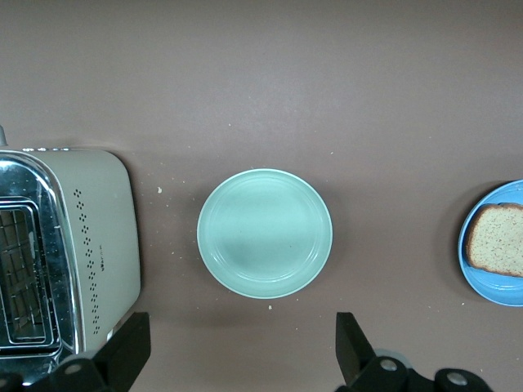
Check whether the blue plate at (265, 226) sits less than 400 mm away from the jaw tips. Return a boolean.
true
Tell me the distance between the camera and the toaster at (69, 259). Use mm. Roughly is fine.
Roughly 312 mm from the viewpoint.
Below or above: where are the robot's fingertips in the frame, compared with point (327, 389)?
The robot's fingertips appear above point (327, 389) in the frame.
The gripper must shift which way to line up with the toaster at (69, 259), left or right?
My answer: left.
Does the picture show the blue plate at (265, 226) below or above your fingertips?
The blue plate at (265, 226) appears above the fingertips in the picture.
